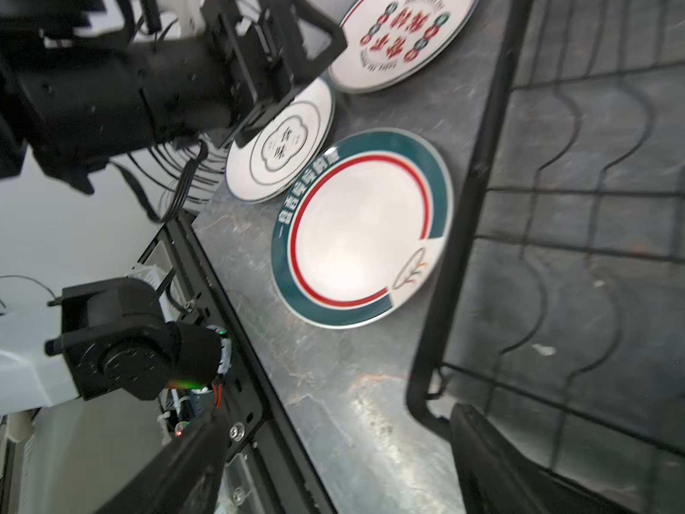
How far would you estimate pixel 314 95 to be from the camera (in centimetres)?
42.0

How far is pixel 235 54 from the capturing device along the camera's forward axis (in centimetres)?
18.8

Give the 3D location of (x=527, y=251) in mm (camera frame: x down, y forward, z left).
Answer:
(-4, 217, -138)

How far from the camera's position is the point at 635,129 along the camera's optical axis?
8.10 inches

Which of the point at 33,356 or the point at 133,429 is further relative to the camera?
the point at 133,429

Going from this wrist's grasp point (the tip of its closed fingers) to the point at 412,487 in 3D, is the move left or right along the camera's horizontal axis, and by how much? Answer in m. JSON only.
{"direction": "right", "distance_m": 0.051}

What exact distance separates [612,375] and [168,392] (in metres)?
0.443

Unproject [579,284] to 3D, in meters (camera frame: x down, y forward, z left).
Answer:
(0.017, 0.194, -0.158)

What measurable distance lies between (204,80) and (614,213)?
28.8cm

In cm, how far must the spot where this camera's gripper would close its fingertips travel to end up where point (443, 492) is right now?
15.6

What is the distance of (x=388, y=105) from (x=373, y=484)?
35.6 cm

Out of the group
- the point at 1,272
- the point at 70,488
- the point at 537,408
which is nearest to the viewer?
the point at 537,408

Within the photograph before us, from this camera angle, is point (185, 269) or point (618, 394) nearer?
point (618, 394)

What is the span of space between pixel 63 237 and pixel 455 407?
619 millimetres

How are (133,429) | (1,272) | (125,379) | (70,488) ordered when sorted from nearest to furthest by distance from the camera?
(125,379) < (133,429) < (70,488) < (1,272)

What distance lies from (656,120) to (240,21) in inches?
11.33

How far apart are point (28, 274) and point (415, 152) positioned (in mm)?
628

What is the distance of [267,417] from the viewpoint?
0.284m

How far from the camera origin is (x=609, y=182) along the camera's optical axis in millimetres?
204

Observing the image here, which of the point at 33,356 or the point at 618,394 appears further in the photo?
the point at 33,356

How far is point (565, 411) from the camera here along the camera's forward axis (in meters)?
0.176

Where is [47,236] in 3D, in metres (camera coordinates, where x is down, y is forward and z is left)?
(-0.030, 0.449, 0.470)

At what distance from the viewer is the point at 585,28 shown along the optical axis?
250 mm

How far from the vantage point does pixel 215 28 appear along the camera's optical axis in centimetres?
18.8

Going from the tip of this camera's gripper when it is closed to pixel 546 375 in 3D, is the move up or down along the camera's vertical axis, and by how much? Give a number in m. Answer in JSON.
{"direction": "down", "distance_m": 0.021}

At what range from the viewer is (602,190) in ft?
0.671

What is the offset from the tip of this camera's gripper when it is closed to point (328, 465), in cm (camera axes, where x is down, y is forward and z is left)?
(11.2, 14.5, 1.1)
